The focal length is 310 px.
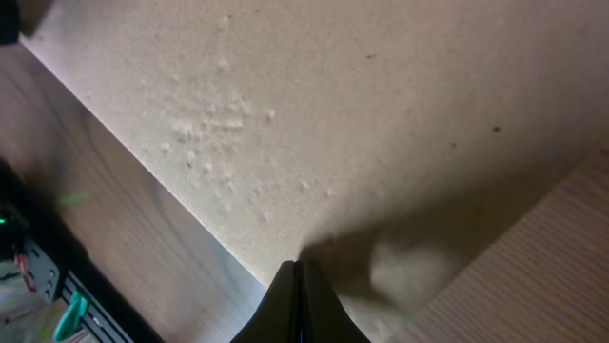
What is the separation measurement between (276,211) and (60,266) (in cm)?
38.4

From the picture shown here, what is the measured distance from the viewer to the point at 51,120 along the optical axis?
0.343 meters

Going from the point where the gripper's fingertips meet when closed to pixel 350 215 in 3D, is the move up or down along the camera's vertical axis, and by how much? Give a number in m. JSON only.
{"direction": "up", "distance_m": 0.022}

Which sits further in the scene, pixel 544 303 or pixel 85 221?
pixel 85 221

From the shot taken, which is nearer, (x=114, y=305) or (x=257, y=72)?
(x=257, y=72)

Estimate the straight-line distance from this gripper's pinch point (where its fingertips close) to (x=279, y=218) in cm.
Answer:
2.1

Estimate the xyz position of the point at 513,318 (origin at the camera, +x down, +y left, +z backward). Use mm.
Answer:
(91, -130, -187)

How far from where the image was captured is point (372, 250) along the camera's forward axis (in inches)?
3.48

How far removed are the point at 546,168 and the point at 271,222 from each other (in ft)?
0.248

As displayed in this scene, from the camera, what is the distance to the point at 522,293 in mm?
182

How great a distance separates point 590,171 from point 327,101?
158 millimetres

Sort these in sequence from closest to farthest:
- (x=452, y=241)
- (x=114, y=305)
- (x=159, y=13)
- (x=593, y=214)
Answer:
(x=452, y=241) < (x=159, y=13) < (x=593, y=214) < (x=114, y=305)

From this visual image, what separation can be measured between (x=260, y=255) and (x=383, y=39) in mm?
76

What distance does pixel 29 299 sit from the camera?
1.249 feet

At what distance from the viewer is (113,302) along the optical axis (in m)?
0.356

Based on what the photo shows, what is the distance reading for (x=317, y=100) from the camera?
0.091 meters

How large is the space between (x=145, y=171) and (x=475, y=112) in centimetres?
29.2

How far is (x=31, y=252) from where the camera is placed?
1.196 feet

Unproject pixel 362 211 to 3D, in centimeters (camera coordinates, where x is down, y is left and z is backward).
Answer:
(1.2, -1.7, -8.9)

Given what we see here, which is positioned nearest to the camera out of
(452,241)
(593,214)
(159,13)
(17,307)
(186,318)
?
(452,241)

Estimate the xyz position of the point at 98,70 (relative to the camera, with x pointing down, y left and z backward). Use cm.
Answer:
(-3.8, 7.7, -11.6)

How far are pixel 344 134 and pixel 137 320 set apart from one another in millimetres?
375

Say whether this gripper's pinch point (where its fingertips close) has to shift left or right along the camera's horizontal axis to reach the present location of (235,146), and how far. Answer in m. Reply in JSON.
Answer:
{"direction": "left", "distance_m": 0.022}

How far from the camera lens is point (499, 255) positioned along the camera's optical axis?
0.183 meters

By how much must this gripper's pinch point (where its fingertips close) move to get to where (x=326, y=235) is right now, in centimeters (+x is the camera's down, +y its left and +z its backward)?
(-1.5, -0.8, 0.2)

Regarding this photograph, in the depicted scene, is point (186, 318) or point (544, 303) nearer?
point (544, 303)

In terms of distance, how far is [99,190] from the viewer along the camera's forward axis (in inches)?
13.07
